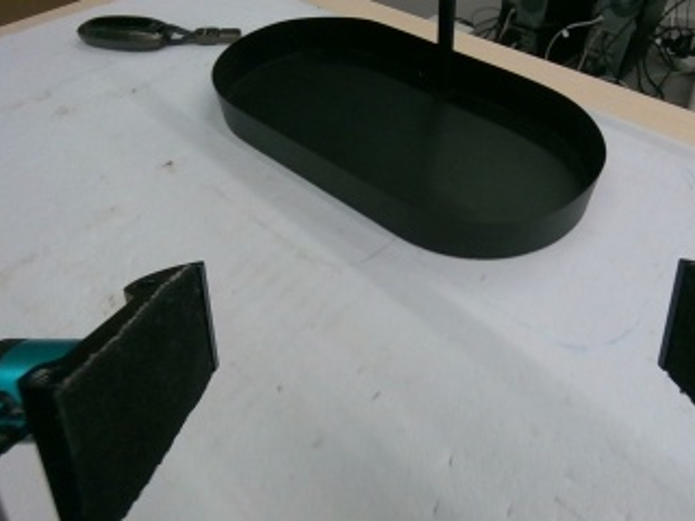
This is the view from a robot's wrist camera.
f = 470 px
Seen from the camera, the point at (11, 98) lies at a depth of 40.9 centimeters.
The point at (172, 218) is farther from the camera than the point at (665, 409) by 10.3 centimeters.
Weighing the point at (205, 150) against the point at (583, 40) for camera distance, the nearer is the point at (205, 150).
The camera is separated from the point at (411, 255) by 26.4 centimeters.
